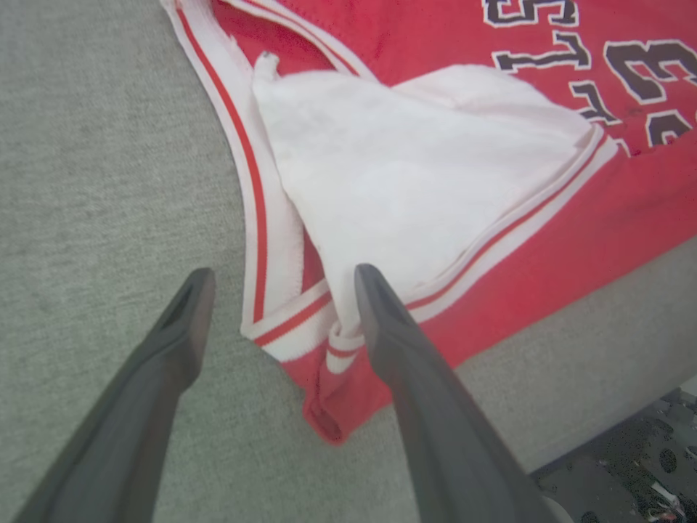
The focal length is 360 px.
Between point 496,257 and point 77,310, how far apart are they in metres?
0.16

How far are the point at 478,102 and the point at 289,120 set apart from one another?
0.08 m

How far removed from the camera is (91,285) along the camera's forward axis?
0.11 meters

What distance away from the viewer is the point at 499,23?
0.633ft

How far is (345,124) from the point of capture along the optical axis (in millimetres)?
138

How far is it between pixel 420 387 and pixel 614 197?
0.16 metres

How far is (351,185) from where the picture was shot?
138 mm

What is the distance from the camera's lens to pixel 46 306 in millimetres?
108

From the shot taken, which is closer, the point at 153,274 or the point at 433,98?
the point at 153,274

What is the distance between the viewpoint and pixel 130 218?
0.12 m

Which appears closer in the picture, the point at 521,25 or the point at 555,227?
the point at 555,227

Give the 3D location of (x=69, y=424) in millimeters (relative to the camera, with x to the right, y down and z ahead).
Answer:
(-90, 54, 105)

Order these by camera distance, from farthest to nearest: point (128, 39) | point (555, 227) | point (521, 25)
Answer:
point (521, 25) > point (555, 227) > point (128, 39)

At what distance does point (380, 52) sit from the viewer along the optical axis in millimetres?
164

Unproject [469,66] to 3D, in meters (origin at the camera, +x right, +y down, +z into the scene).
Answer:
(0.054, -0.088, 0.164)

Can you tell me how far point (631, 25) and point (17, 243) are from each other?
34.2 centimetres

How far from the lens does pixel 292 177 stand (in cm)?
13.6

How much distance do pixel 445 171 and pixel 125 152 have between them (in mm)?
126

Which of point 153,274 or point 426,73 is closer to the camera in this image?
point 153,274

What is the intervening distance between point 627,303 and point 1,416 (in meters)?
0.27

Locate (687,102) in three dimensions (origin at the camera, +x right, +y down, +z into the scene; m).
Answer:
(0.205, -0.096, 0.226)

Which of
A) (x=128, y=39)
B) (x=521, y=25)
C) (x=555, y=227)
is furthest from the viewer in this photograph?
(x=521, y=25)

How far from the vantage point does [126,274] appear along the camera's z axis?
4.62 inches
